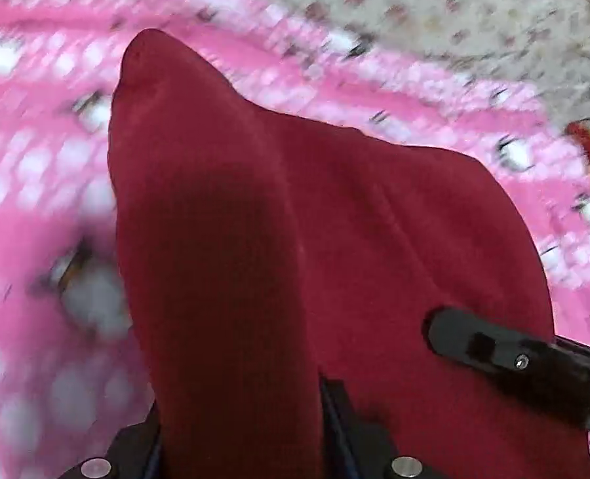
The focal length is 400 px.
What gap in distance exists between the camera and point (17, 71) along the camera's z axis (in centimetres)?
23.2

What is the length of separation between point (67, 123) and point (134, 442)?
0.688ft

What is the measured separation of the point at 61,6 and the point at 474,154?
438 millimetres

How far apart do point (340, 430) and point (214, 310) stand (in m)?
0.040

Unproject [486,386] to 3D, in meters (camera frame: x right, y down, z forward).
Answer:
(0.076, 0.054, 0.137)

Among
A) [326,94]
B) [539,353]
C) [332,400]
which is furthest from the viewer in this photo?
[326,94]

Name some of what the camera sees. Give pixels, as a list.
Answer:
- dark red garment [254, 273]

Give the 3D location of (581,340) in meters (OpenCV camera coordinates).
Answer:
(0.279, 0.086, 0.309)

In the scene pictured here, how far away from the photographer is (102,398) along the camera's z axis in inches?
5.28

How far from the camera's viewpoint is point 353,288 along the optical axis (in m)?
0.145

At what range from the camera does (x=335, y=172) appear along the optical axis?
0.174 meters

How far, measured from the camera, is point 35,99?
21.9cm

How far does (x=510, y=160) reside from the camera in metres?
0.433

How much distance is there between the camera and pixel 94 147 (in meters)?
0.210

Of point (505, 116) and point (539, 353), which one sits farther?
point (505, 116)

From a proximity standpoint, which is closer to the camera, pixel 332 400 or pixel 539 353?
pixel 332 400

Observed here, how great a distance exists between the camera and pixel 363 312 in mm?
140
